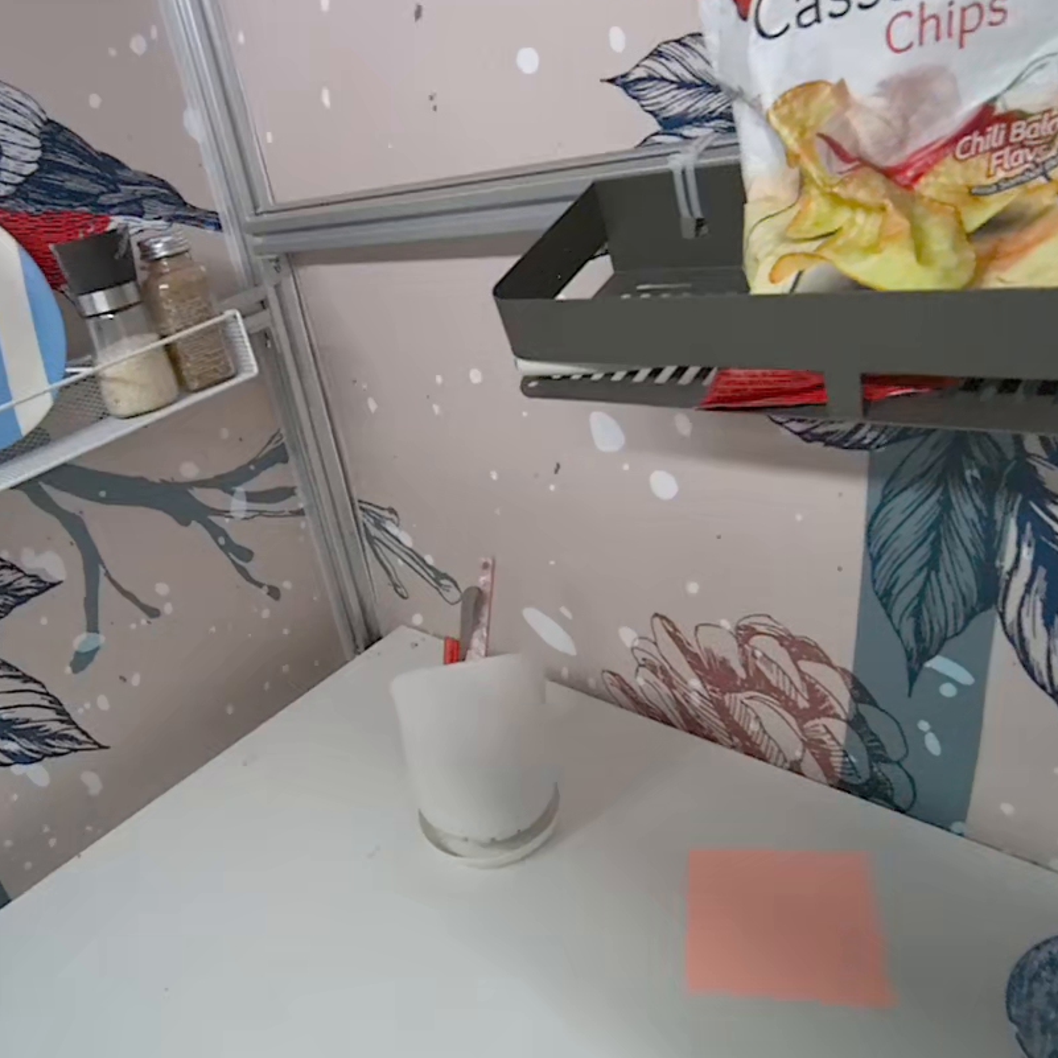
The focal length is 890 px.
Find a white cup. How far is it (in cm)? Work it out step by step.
Position in the image: (477, 733)
Edges: (410, 776), (553, 750)
Span in the image = sqrt((553 - 410)**2 + (776 - 750)**2) = 145 px
Real span ~ 10.7 cm
Distance = focal length * real span / span in the image = 890 * 10.7 / 145 = 65.7 cm
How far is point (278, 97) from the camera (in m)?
0.768
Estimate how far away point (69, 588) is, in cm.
83.1
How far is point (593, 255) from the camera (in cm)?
55.8
